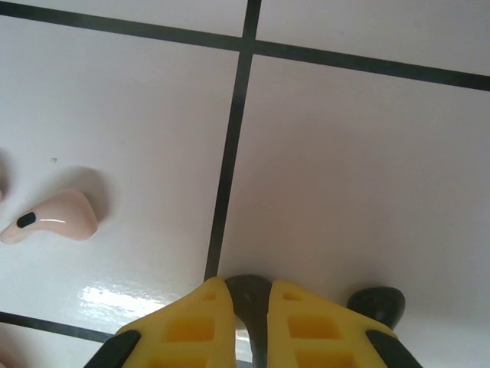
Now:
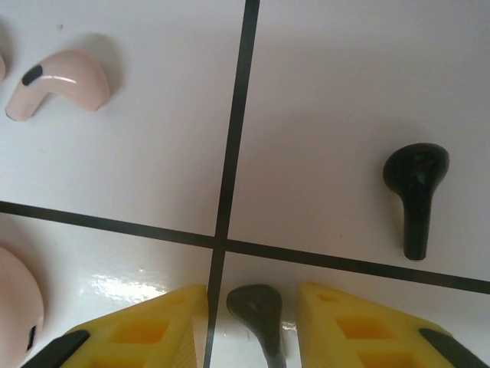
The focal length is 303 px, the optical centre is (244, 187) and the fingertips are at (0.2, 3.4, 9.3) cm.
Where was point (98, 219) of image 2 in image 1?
[82, 330]
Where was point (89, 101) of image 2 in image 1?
[79, 234]
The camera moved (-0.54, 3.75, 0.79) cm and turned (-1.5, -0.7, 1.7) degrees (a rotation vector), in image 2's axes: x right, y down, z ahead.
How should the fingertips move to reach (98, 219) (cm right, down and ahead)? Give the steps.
Match in image 1: (82, 330)
Lens distortion: small
Without the rotation = (82, 330) rotated by (1.5, 0.7, -1.7) degrees = (93, 324)
Shift in y = 324 - 219 = 105 px
Pixels from centre = 324 - 187 = 137 px
Depth = (focal length * move down - pixels from centre * move ahead) / shift = (303 * 3.75 - 137 * 0.79) / 105 = (1136.25 - 108.23) / 105 = 1028.02 / 105 = 9.8 cm
Right of the camera = (x - centre x) * depth / focal length = (98 - 244) * 9.8 / 303 = -4.7 cm
Down from the camera = (y - centre y) * depth / focal length = (219 - 187) * 9.8 / 303 = 1.0 cm
Offset = (right, down, depth) - fingertips = (-4.7, 1.0, 9.8) - (0.2, 3.4, 9.3) = (-4.9, -2.4, 0.5) cm
Between the fingers? no
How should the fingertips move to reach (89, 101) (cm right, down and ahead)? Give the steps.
Match in image 1: (79, 234)
Lens distortion: small
Without the rotation = (79, 234) rotated by (1.5, 0.7, -1.7) degrees = (86, 230)
Shift in y = 230 - 101 = 129 px
Pixels from centre = 230 - 187 = 43 px
Depth = (focal length * move down - pixels from centre * move ahead) / shift = (303 * 3.75 - 43 * 0.79) / 129 = (1136.25 - 33.97) / 129 = 1102.28 / 129 = 8.5 cm
Right of the camera = (x - centre x) * depth / focal length = (89 - 244) * 8.5 / 303 = -4.3 cm
Down from the camera = (y - centre y) * depth / focal length = (101 - 187) * 8.5 / 303 = -2.4 cm
Offset = (right, down, depth) - fingertips = (-4.3, -2.4, 8.5) - (0.2, 3.4, 9.3) = (-4.5, -5.8, -0.8) cm
Between the fingers? no
